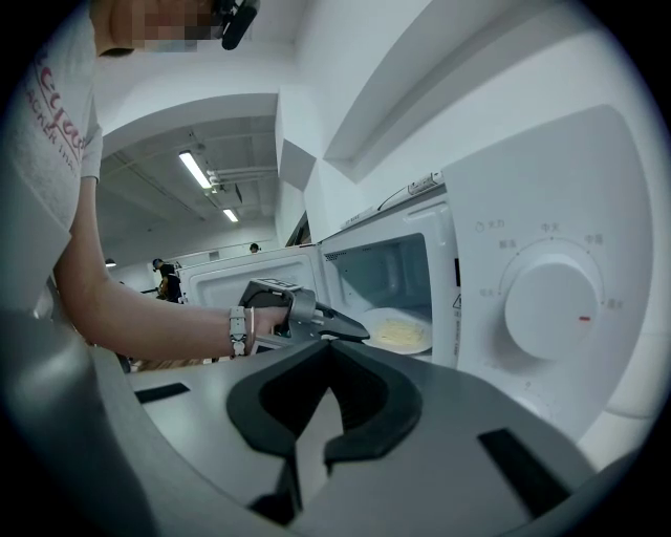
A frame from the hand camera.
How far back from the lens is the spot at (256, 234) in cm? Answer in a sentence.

It's roughly 491 cm from the lens.

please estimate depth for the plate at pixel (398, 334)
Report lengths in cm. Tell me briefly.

25 cm.

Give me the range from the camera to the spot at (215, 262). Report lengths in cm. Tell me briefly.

32 cm, roughly.

